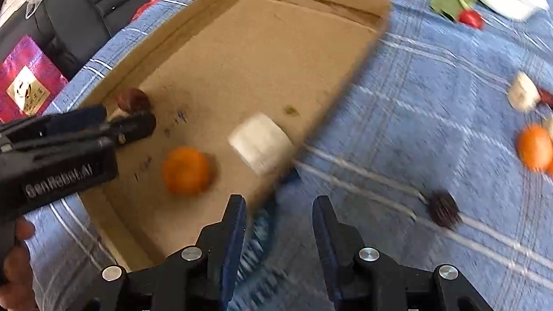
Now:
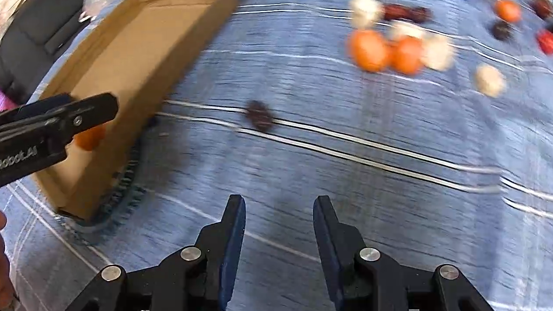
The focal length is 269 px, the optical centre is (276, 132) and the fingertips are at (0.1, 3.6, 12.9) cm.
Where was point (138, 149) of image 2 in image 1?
[272, 212]
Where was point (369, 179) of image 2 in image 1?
[516, 285]
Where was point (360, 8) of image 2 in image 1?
[523, 89]
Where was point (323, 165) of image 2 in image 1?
[488, 271]
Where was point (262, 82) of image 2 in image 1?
[434, 157]
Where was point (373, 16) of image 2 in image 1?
[532, 102]
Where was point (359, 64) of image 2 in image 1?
[522, 159]
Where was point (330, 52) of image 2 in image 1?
[496, 134]
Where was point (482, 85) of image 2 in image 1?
out of view
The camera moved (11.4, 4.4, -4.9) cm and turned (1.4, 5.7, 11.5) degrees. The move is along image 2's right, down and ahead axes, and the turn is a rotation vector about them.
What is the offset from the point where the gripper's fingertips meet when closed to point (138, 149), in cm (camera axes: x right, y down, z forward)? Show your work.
In image 1: (272, 212)
Lens distortion: too large to triangulate
Depth by eye ≈ 21.9 cm
Right of the camera ≈ -12.3 cm
Down from the camera ≈ 1.6 cm
Offset = (right, down, depth) − fingertips = (-12.3, 1.6, 21.9) − (0.1, 3.6, 12.9) = (-12.4, -2.0, 9.0) cm
Between the fingers? no
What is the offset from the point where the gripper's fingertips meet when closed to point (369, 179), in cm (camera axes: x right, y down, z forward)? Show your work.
In image 1: (516, 285)
Lens distortion: too large to triangulate
Depth by eye ≈ 16.9 cm
Right of the camera ≈ 6.1 cm
Down from the camera ≈ 3.1 cm
Offset = (right, down, depth) − fingertips = (6.1, 3.1, 16.9) − (0.1, 3.6, 12.9) = (6.0, -0.5, 4.0) cm
Between the fingers? no
